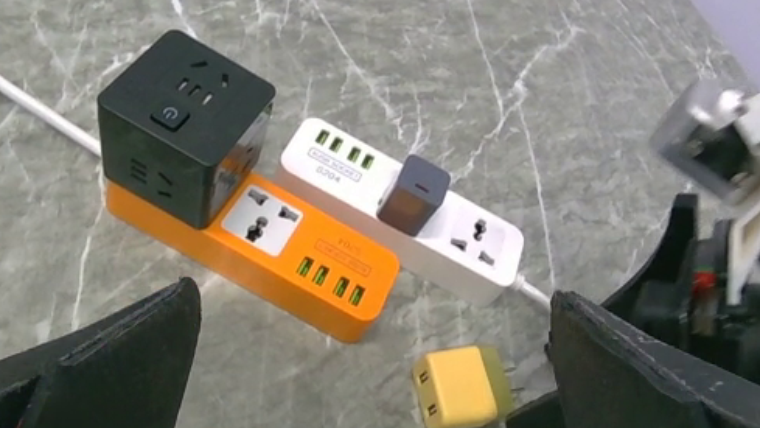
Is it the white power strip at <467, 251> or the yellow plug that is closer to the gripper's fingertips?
yellow plug
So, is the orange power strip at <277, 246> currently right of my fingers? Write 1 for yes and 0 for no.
0
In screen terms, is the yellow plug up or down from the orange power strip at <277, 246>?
down
